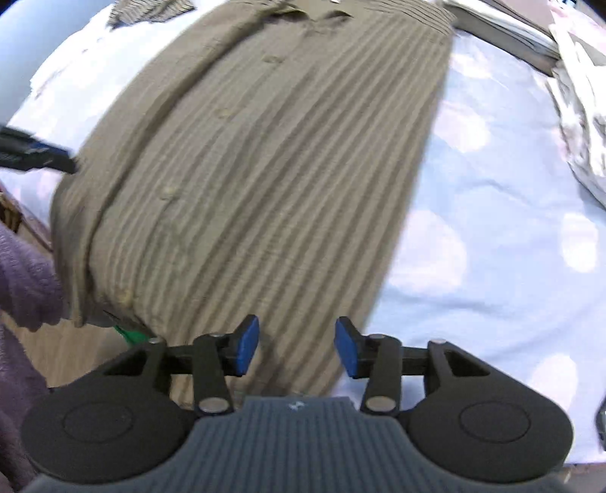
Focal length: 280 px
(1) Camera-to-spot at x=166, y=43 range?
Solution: 35.1 centimeters.
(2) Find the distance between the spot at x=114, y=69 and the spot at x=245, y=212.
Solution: The distance is about 46.0 centimeters.
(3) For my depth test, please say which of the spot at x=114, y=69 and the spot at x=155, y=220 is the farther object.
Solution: The spot at x=114, y=69 is more distant.
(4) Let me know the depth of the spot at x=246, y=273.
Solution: Its depth is about 19.3 centimeters.
